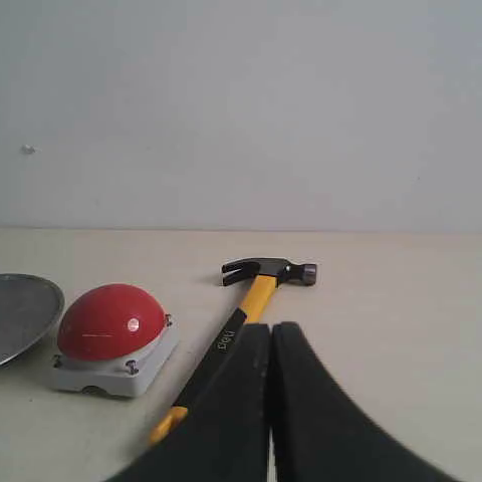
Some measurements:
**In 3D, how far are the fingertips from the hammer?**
Around 35.9 cm.

